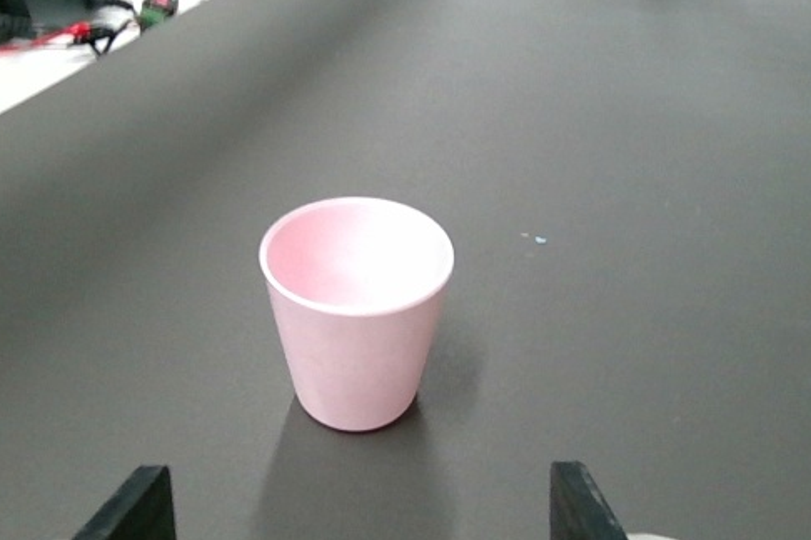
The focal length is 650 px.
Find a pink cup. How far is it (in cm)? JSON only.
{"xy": [356, 315], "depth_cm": 23.0}
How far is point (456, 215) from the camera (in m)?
0.430
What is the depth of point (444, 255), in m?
0.262
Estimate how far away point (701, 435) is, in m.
0.295
